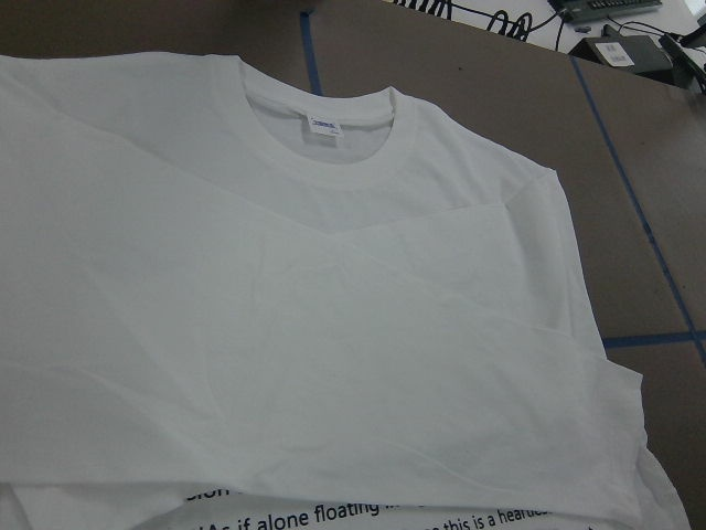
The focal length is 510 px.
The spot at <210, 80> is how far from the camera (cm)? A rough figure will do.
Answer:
41 centimetres
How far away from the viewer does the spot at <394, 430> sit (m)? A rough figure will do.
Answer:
0.35 metres
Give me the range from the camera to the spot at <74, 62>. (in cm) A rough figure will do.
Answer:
37 centimetres
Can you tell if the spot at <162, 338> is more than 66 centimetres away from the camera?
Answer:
no
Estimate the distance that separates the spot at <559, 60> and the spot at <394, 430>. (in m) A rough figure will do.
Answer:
0.57 metres
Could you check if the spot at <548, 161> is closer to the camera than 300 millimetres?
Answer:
no
